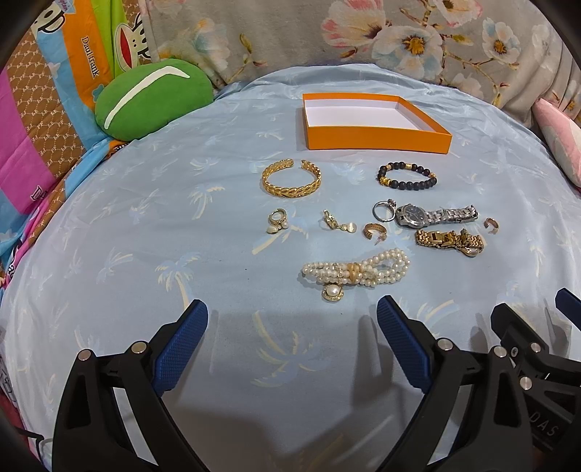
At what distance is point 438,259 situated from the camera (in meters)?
0.140

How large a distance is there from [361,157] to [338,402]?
9.58 inches

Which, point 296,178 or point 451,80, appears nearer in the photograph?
point 296,178

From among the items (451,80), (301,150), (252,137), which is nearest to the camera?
(301,150)

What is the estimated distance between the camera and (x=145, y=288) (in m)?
0.149

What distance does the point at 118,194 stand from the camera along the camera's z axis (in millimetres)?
260

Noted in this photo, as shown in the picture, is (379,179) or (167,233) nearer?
(167,233)

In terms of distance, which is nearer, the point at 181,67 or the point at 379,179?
the point at 379,179

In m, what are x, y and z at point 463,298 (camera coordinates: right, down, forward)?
(0.119, 0.043, 0.115)

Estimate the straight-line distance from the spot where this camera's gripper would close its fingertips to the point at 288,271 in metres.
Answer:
0.021

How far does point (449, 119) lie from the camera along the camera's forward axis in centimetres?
35.1

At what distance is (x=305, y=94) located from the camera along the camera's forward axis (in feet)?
1.235

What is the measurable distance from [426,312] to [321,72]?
1.896 ft

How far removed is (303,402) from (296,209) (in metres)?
0.145

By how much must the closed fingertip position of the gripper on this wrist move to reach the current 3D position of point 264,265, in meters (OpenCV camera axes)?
(-0.018, -0.014, 0.023)

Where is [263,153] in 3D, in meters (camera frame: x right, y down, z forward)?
(-0.034, -0.106, 0.272)

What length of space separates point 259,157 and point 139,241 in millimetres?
171

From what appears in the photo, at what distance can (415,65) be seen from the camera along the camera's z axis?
0.425 m

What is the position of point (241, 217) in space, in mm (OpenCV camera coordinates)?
(-42, -16, 189)

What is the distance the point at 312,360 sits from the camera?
108 millimetres

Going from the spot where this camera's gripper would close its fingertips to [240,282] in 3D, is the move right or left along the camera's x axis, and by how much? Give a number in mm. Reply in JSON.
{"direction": "left", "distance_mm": 34}

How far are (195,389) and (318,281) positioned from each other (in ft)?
0.339

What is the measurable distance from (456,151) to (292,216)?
28.8 cm

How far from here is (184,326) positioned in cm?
8.7

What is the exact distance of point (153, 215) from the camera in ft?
0.685

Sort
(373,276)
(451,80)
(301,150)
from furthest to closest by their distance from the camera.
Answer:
(451,80)
(301,150)
(373,276)

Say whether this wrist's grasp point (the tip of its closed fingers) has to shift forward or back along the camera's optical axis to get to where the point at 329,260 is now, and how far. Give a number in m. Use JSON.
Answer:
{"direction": "forward", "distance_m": 0.020}
